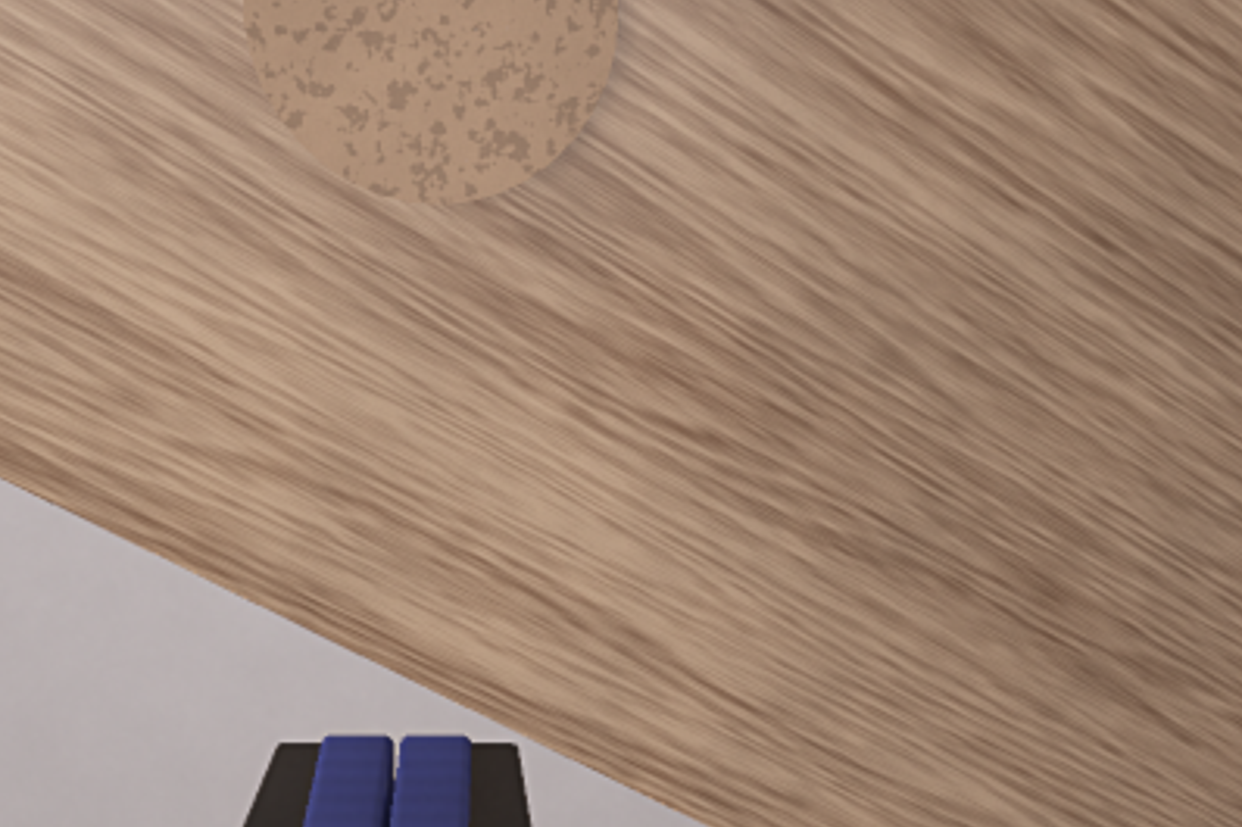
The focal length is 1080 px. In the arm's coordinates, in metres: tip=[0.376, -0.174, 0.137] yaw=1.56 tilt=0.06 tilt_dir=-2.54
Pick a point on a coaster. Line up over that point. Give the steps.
Coaster: pixel (429, 4)
Where the gripper would land: (492, 249)
Error right in the picture: about -0.016 m
Error up in the picture: about 0.063 m
Picture right, in the arm's axes = (cos(yaw), sin(yaw)) = (cos(1.56), sin(1.56)) = (0.011, 1.000)
Picture up, in the arm's axes = (-sin(yaw), cos(yaw)) = (-1.000, 0.011)
Move = error right * picture right + error up * picture up = -0.016 * (0.011, 1.000) + 0.063 * (-1.000, 0.011) = (-0.063, -0.015) m
New position = tip + move = (0.376, -0.174) + (-0.063, -0.015) = (0.313, -0.189) m
Distance to move = sqrt((-0.063)^2 + (-0.015)^2) = 0.065 m
Lined up to begin with (within 0.02 m)? 0.065 >= 0.02, so no
